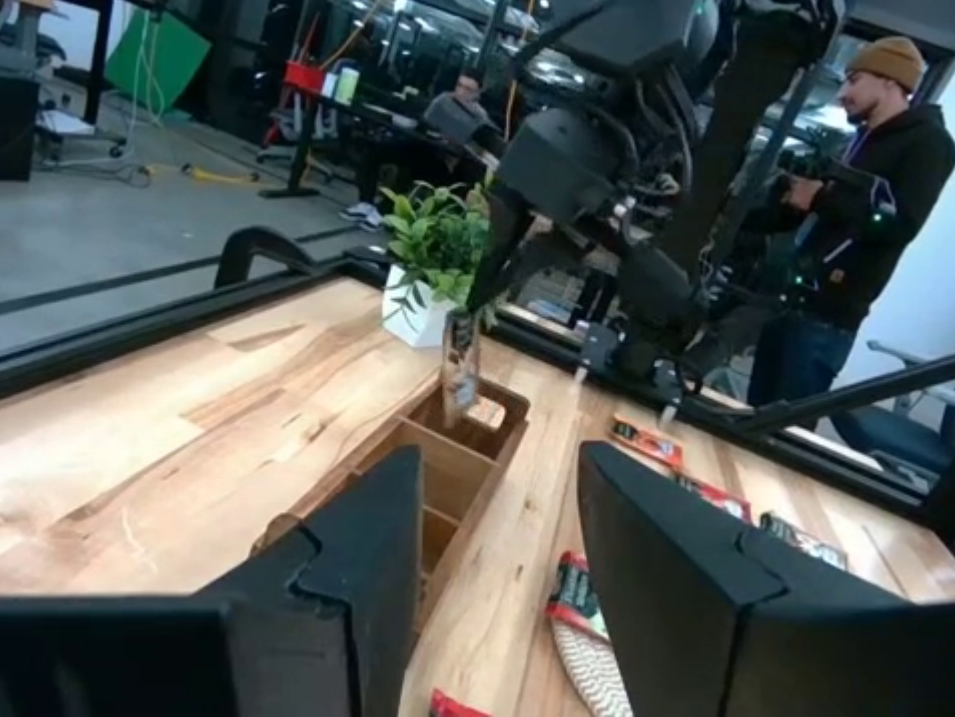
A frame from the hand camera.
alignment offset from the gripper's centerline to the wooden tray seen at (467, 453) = right 2mm, then down 131mm
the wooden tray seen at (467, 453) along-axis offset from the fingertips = 260mm
